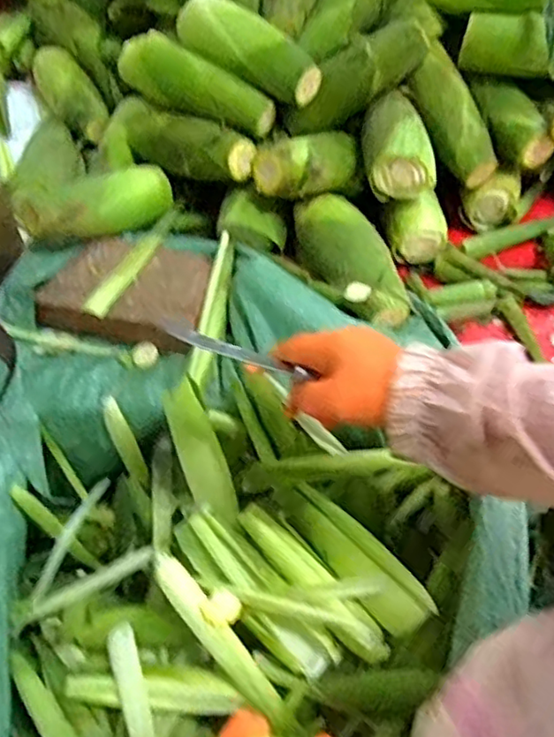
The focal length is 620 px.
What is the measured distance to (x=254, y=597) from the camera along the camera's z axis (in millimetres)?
595

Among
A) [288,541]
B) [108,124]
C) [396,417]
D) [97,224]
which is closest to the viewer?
[396,417]

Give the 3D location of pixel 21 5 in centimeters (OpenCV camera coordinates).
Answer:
(-40.1, -57.0, 96.5)

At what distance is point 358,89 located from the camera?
2.410 feet

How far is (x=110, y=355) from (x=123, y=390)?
43 mm

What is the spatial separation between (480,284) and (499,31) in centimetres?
29.2

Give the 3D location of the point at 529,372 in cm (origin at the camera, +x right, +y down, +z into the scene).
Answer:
(16.5, 0.2, 40.3)

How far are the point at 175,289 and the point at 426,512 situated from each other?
0.368 metres

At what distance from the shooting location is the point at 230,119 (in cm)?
73.9

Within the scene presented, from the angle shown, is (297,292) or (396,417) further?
(297,292)

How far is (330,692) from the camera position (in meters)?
0.594

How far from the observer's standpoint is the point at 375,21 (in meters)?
0.766

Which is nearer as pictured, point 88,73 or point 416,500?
point 416,500

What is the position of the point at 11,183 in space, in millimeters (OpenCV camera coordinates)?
(-318, -223, 742)

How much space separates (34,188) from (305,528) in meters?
0.515

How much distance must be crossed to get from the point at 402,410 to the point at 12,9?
3.105 feet

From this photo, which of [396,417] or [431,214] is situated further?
[431,214]

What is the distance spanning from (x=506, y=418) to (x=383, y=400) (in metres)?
0.083

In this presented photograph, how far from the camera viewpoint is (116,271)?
2.302ft

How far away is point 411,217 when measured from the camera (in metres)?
0.722

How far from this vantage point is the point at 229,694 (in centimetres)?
59.6

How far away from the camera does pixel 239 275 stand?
67.2 cm

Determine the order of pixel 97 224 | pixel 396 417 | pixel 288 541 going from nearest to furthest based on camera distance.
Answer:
1. pixel 396 417
2. pixel 288 541
3. pixel 97 224
